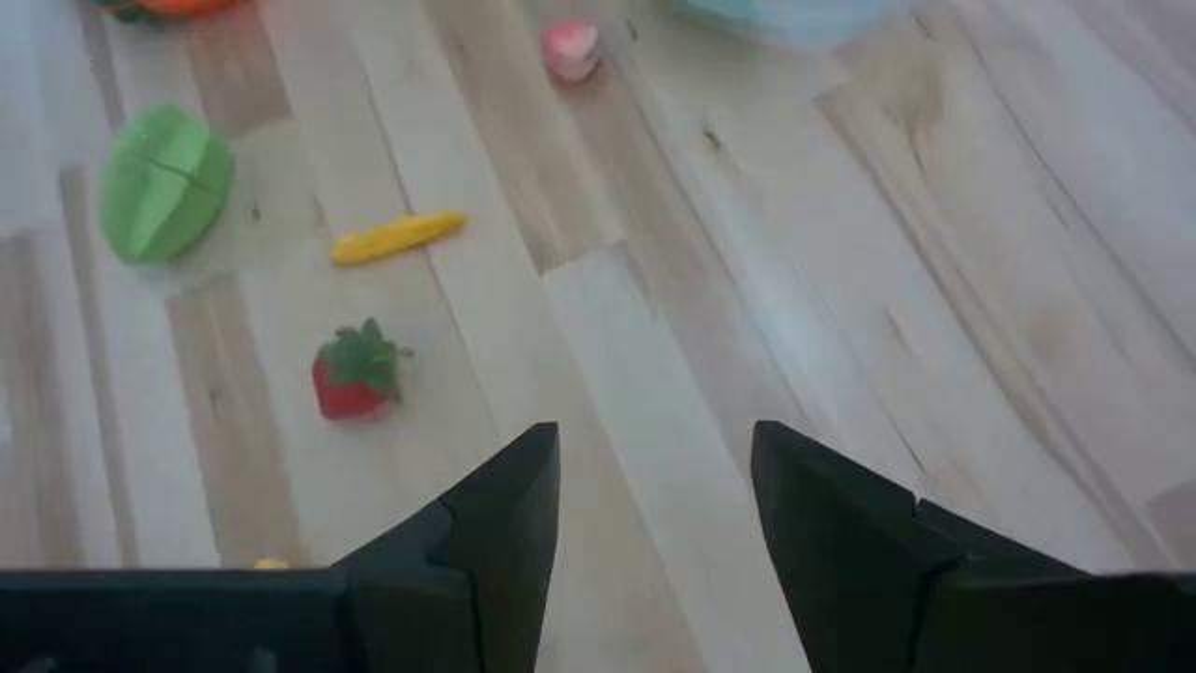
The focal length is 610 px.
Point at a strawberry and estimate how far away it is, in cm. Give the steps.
Location: (355, 367)
Opposite edges: (314, 385), (409, 353)
Span in the image = sqrt((409 - 314)**2 + (385 - 353)**2) = 100 px
Real span ~ 4.4 cm
Depth = focal length * real span / span in the image = 610 * 4.4 / 100 = 26.8 cm
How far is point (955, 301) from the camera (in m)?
0.26
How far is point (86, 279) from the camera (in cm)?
31.0
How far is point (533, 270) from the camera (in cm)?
28.4
